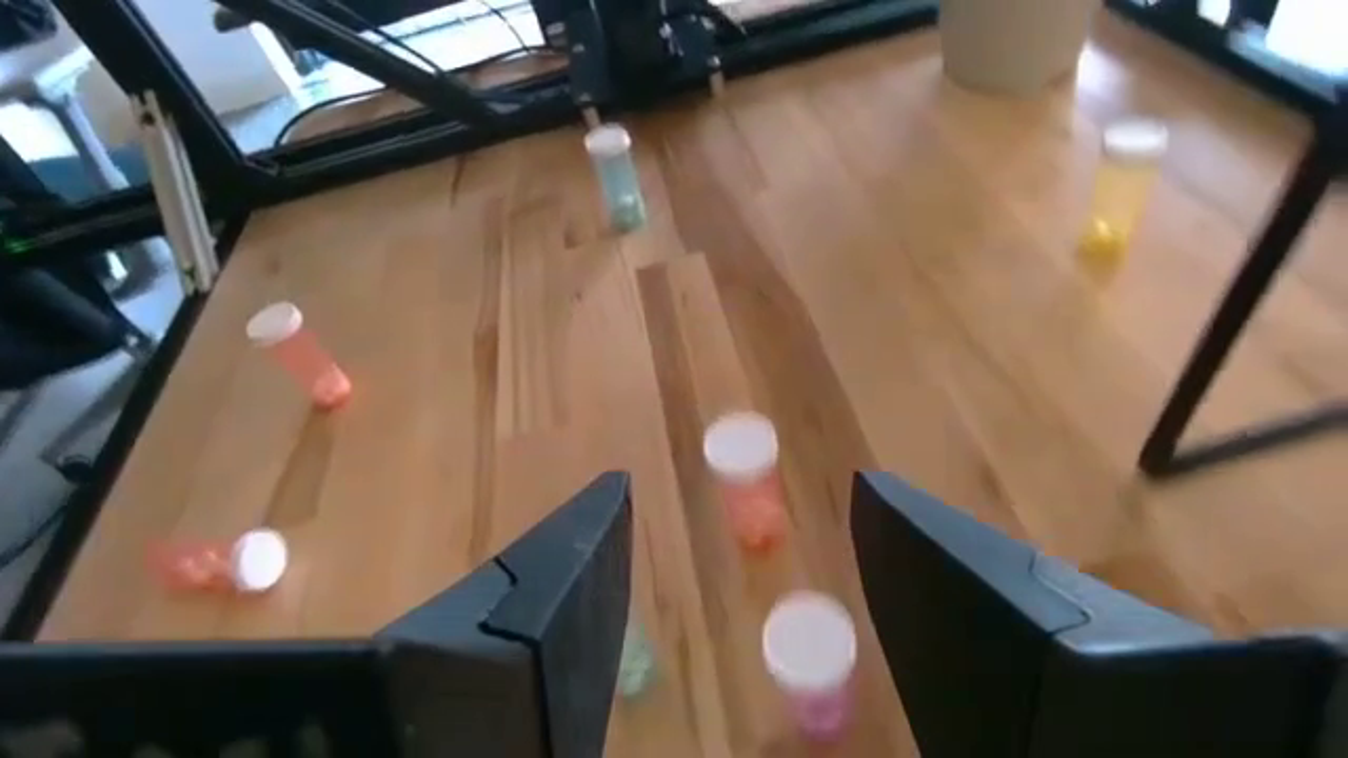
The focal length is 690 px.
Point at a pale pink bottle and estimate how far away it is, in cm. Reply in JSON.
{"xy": [279, 333], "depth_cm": 34.8}
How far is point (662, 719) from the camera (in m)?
0.244
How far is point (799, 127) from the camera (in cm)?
50.3
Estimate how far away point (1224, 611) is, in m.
0.235
